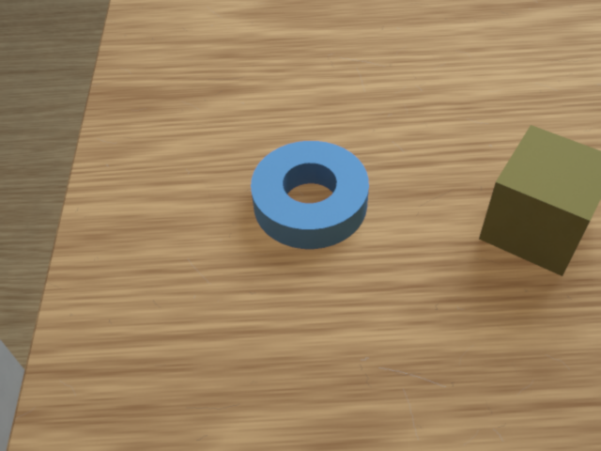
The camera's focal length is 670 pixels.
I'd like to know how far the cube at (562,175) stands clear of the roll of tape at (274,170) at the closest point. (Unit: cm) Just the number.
7
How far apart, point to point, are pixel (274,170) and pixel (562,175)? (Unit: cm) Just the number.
16
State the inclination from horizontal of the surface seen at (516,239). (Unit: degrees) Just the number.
90
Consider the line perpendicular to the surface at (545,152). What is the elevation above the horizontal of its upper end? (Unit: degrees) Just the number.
90
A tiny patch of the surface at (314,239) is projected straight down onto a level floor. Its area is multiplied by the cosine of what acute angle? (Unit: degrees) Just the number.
90
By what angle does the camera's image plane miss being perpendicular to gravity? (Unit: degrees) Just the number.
38
